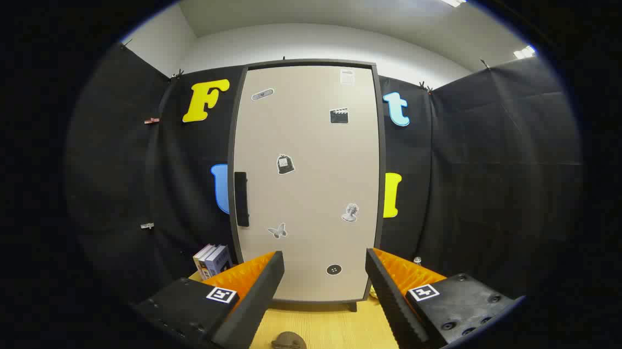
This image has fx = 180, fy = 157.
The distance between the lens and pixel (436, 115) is 90.6 cm.
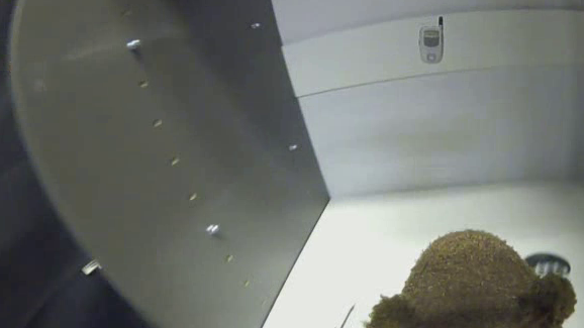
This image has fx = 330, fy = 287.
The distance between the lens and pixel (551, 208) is 26.1 cm.
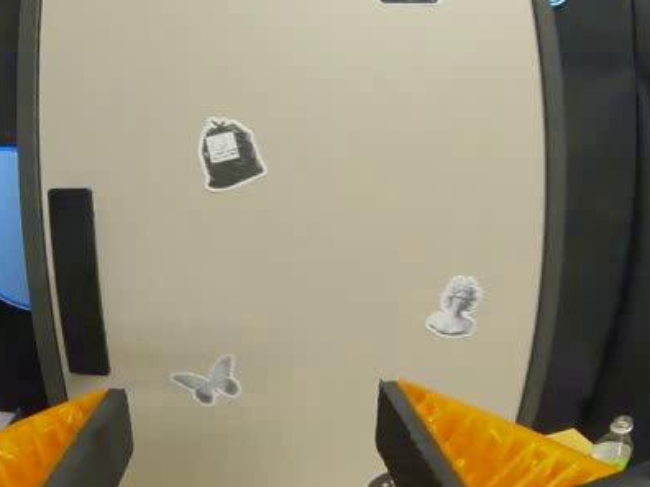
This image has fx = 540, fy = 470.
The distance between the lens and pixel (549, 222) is 36.6 cm.
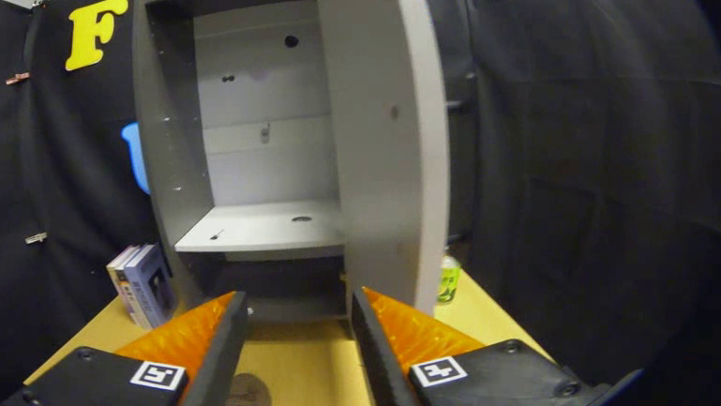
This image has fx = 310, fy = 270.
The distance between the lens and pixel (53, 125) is 65.9 cm.
